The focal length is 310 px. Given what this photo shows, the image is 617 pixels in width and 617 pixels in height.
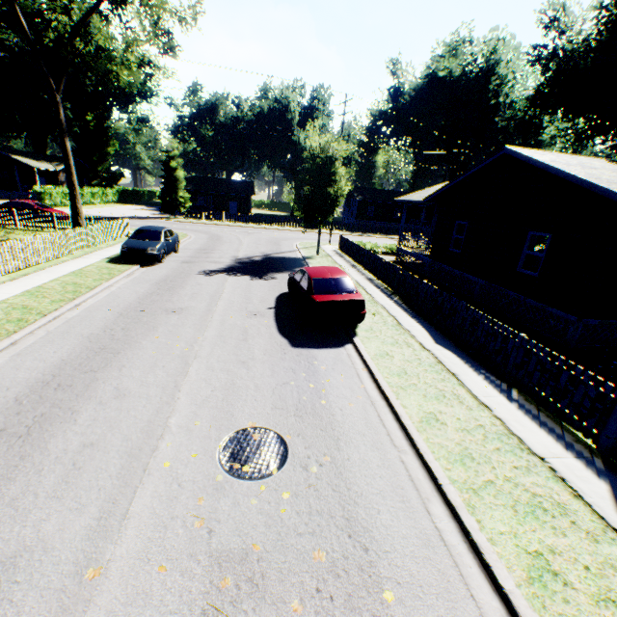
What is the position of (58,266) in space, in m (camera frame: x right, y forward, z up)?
(-11.21, 13.83, 1.88)

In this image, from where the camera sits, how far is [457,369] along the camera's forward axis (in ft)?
26.8

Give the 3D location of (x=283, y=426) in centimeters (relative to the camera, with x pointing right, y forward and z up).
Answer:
(-45, 570, -218)

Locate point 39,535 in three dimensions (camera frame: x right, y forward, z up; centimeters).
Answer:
(-316, 362, -267)

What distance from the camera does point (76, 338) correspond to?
8.08 metres

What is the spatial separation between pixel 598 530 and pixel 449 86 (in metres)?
76.5

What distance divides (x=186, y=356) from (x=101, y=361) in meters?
1.85

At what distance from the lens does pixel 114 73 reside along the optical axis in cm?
1944

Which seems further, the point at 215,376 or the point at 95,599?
the point at 215,376

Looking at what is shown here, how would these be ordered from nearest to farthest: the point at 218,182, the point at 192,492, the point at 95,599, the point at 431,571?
the point at 95,599 → the point at 431,571 → the point at 192,492 → the point at 218,182

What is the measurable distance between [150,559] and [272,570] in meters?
1.38

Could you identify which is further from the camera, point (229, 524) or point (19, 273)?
point (19, 273)

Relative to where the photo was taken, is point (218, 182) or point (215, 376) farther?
point (218, 182)

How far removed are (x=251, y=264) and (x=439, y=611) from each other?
16.6 m

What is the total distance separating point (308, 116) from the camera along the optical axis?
58.8 m

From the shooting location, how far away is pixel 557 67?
97.8ft

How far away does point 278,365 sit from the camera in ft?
25.3

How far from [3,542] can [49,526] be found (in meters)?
0.42

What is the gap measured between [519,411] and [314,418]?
4.47 m

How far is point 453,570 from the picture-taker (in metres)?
3.69

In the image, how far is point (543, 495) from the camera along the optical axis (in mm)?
4676

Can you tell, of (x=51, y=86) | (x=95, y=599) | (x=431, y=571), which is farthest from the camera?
(x=51, y=86)

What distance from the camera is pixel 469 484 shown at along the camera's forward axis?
4734 millimetres
